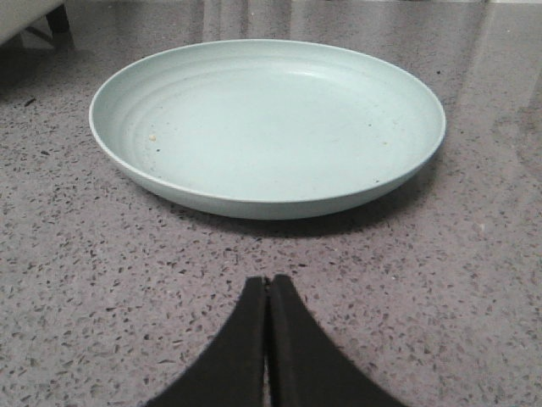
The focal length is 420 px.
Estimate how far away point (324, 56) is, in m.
0.315
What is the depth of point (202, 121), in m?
0.268
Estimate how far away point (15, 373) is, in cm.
13.9
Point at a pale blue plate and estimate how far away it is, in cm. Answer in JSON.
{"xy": [255, 129], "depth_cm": 26.3}
